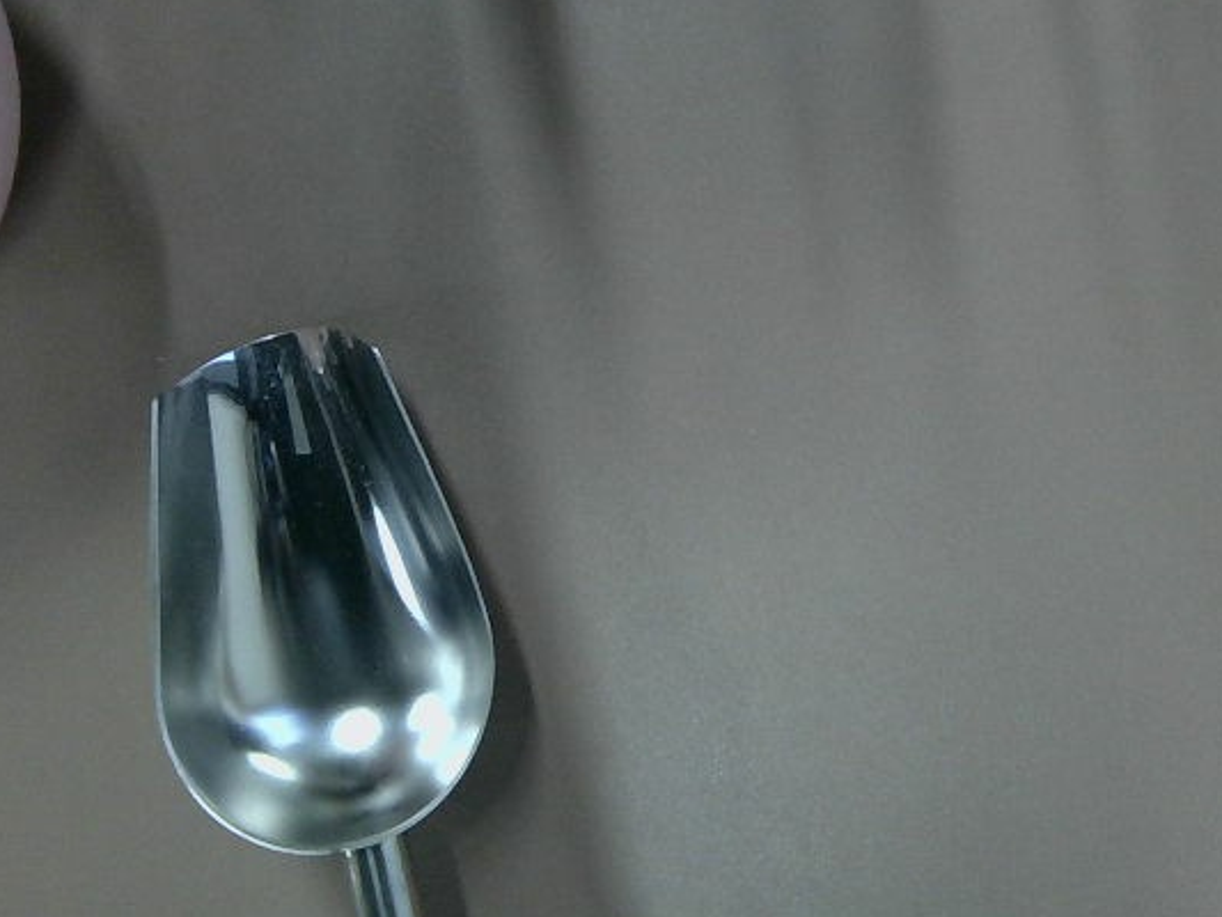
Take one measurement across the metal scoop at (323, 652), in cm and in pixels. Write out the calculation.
True size: about 14.9 cm
Opposite edges: (315, 330), (329, 851)
Size in pixels = sqrt((329 - 315)^2 + (851 - 330)^2) = 521 px
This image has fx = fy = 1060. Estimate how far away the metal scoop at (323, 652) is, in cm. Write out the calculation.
Distance from the camera = focal length * true size / size in pixels = 1060 * 14.9 / 521 = 30.3 cm
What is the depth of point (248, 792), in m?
0.296
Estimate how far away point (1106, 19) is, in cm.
31.1
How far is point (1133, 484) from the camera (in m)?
0.322
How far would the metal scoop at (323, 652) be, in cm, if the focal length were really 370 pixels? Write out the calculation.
Distance from the camera = focal length * true size / size in pixels = 370 * 14.9 / 521 = 10.6 cm
